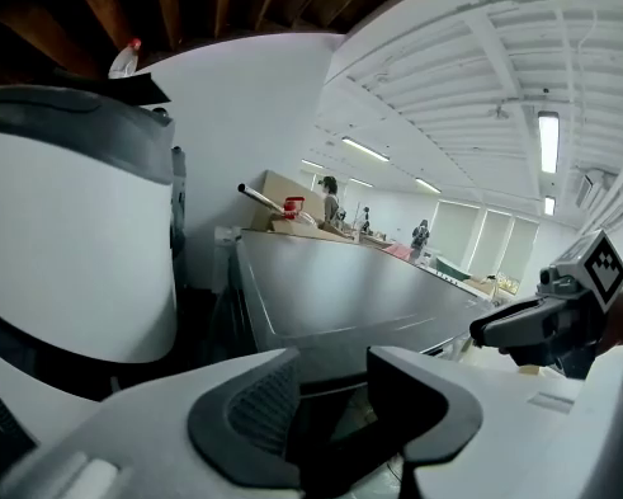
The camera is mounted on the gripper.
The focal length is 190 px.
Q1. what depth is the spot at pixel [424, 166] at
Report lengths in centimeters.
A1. 413.4 centimeters

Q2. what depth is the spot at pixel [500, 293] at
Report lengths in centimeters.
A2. 378.0 centimeters

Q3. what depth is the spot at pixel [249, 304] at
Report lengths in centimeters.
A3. 21.0 centimeters

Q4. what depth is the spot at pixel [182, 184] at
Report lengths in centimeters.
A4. 89.9 centimeters

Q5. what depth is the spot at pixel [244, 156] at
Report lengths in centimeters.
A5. 133.9 centimeters

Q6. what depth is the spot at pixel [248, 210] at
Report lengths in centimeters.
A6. 150.2 centimeters

